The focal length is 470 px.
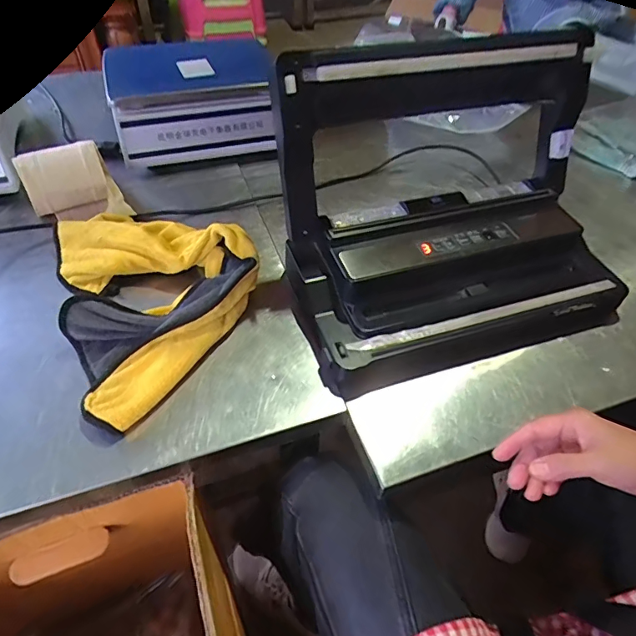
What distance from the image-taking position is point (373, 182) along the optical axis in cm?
75.2

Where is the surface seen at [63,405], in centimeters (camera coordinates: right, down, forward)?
(-26.0, 8.9, 47.8)

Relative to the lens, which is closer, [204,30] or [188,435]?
[188,435]

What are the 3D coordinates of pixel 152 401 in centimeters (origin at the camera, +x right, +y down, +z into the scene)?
(-16.6, 8.3, 46.9)

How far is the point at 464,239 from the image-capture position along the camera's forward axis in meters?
0.558

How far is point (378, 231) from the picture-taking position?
21.68 inches

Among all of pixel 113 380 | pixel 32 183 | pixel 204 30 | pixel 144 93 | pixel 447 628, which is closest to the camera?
pixel 447 628

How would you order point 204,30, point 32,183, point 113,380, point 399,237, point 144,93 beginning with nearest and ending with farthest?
1. point 113,380
2. point 399,237
3. point 32,183
4. point 144,93
5. point 204,30

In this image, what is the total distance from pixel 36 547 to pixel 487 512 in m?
0.747

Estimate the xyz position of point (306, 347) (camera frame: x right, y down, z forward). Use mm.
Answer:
(-13, 34, 532)

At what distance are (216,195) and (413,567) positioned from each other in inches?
23.25

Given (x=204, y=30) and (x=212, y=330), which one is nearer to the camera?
(x=212, y=330)

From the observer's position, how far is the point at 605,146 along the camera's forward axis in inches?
33.15

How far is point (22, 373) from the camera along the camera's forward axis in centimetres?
51.1

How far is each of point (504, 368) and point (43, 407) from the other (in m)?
0.498

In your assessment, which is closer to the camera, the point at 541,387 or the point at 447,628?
the point at 447,628

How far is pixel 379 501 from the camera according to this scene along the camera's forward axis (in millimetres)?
466

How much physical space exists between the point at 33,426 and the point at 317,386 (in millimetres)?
288

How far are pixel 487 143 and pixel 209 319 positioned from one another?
2.121 ft

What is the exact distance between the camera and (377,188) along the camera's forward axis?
0.754m

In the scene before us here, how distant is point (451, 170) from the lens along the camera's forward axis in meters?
0.823

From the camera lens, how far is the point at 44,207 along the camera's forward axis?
637mm

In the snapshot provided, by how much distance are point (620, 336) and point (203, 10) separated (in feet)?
7.641
